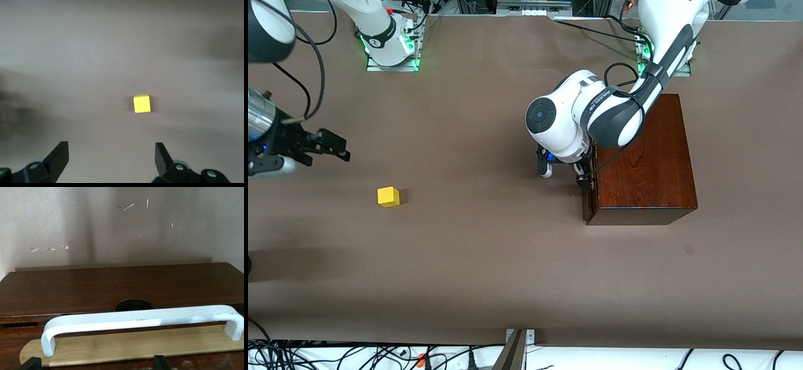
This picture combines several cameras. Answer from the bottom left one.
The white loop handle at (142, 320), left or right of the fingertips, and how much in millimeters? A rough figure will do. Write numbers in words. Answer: thirty-five millimetres right
